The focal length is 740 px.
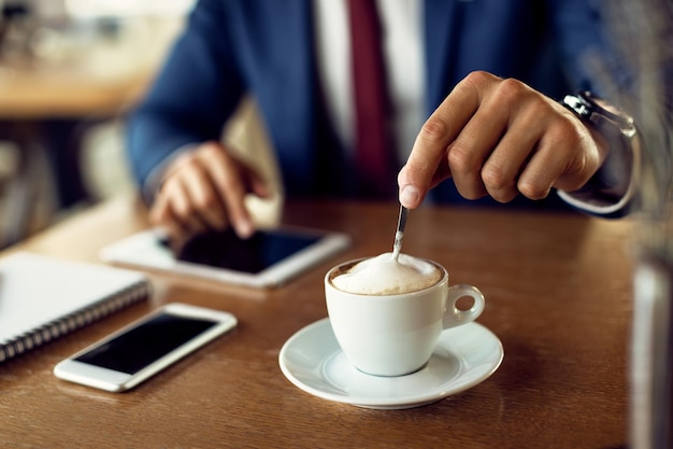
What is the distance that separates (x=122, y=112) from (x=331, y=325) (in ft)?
7.36

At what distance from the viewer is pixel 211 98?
1532 millimetres

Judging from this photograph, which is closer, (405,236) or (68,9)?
(405,236)

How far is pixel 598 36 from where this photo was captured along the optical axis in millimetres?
1231

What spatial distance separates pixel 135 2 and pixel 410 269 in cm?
377

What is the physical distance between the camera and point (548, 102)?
686mm

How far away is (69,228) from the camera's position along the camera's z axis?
3.74 feet

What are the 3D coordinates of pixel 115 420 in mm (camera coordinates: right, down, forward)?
(-174, 154, 584)

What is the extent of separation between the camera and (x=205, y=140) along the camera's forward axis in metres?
1.43

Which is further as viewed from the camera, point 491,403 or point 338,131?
point 338,131

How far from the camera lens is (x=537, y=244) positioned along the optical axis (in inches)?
39.1

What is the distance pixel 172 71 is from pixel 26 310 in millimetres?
835

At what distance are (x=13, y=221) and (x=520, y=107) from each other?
2.26 m

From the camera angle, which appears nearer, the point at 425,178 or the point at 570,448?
the point at 570,448

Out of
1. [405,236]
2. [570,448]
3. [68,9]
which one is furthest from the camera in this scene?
[68,9]

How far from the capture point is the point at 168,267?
37.3 inches

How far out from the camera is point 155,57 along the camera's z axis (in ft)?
10.9

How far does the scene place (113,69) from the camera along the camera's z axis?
3.04 m

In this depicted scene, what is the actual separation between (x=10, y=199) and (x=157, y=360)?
2.72m

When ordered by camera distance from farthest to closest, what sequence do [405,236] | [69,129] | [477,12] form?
[69,129]
[477,12]
[405,236]

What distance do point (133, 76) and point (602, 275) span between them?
235 centimetres

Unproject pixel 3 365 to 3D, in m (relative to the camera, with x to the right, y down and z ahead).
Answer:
(-0.31, 0.13, 0.70)

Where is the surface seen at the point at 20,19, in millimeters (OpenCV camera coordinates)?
(-1559, -1009, 3678)
